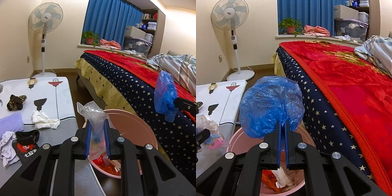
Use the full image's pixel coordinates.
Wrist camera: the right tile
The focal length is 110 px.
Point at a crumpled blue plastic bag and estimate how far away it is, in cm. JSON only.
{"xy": [271, 107], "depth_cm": 12.6}
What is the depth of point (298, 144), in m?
0.079
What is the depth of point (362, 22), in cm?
131.1
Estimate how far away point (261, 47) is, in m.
1.460
